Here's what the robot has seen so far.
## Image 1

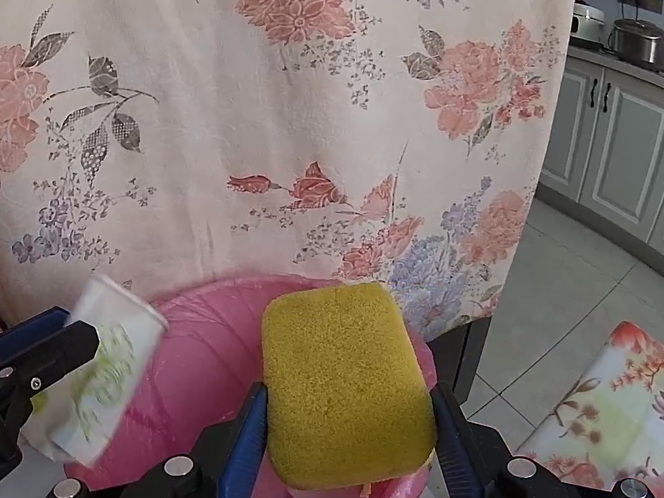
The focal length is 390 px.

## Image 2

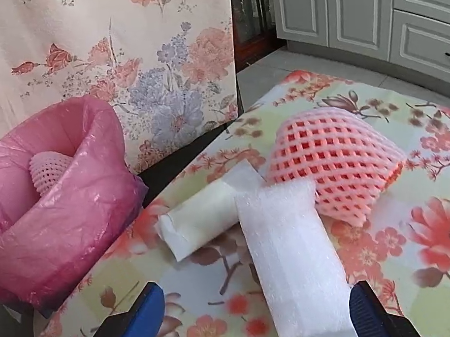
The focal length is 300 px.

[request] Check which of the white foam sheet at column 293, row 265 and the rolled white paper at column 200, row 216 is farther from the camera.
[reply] The rolled white paper
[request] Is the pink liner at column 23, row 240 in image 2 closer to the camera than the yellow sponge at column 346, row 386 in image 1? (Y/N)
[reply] N
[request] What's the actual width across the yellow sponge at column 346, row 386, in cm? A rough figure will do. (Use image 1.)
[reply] 5 centimeters
